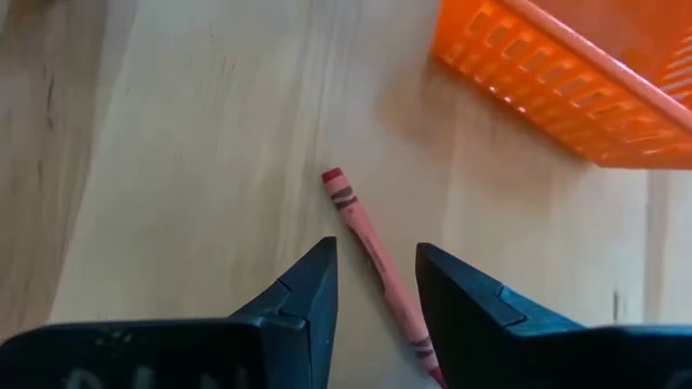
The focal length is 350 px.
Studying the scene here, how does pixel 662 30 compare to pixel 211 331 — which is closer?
pixel 211 331

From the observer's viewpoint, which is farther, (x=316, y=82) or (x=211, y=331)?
(x=316, y=82)

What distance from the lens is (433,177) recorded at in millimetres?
141

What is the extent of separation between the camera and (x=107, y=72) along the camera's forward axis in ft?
0.435

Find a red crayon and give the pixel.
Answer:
[351, 211]

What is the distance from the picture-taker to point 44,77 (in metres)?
0.130

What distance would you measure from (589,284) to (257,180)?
0.139 metres

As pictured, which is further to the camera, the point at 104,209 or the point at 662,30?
the point at 662,30

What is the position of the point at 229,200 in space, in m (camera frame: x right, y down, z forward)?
(-0.046, 0.002, 0.131)

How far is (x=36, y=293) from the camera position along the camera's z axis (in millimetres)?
121

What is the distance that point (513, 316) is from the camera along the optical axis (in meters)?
0.063

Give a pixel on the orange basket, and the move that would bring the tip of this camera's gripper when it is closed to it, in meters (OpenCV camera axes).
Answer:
(562, 88), offset (0.057, -0.053, 0.003)

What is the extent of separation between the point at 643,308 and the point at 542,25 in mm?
125

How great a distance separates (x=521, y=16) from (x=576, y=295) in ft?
0.361

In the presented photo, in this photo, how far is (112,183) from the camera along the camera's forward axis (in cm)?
12.8

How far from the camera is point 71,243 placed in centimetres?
12.4

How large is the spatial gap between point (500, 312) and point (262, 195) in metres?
0.095

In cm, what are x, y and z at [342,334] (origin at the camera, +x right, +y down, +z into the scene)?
(-0.4, 5.2, 12.9)

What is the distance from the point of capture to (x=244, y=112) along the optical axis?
0.447 feet
